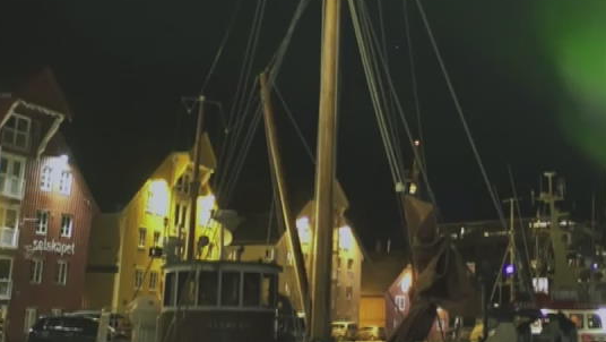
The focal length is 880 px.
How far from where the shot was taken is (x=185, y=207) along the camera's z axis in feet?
239

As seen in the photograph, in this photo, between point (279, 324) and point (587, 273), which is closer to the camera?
point (279, 324)

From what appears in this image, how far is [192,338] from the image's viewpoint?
789 inches

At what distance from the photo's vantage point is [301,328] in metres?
43.2

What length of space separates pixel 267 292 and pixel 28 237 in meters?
42.6

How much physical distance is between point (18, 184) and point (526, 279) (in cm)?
4712

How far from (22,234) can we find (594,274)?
4083 cm

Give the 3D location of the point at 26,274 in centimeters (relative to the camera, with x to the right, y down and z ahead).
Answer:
(-1689, 632, 5975)

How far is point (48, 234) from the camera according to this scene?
200ft

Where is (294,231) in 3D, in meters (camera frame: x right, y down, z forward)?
(-0.15, 1.51, 22.77)

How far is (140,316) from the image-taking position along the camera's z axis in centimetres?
2418

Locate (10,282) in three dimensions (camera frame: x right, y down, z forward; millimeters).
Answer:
(-17402, 6630, 58441)

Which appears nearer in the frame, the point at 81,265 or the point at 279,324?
the point at 279,324

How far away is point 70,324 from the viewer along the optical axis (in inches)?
1555

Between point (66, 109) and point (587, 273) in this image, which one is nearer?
point (66, 109)

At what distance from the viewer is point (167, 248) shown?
23.7m

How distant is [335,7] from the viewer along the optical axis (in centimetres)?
2150

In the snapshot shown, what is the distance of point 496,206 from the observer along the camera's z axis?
60.3 ft

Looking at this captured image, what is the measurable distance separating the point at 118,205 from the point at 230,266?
1951 inches

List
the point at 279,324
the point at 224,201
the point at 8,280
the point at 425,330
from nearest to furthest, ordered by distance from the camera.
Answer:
the point at 425,330 < the point at 224,201 < the point at 279,324 < the point at 8,280

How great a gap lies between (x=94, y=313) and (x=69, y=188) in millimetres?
21928

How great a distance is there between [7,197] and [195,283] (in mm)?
41145

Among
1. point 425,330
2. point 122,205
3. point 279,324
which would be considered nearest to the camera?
point 425,330
